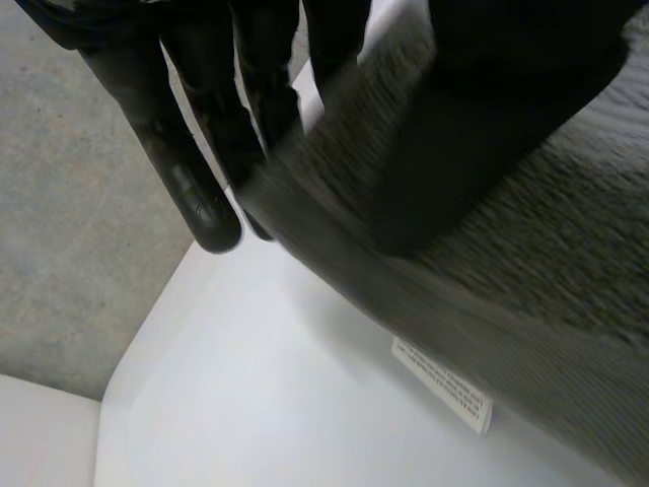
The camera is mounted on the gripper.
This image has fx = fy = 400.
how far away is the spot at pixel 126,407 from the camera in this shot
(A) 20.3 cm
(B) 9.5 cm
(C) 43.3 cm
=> (C)
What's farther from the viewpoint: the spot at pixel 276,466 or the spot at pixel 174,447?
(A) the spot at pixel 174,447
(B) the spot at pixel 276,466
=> (A)
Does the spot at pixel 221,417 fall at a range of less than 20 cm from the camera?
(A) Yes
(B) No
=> (B)
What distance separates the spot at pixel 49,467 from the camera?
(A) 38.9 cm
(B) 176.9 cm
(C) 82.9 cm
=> (A)
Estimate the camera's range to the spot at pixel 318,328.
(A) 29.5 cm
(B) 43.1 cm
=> (A)
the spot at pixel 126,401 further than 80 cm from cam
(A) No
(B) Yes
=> (A)
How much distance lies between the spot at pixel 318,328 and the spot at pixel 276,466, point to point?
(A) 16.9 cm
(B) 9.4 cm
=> (B)
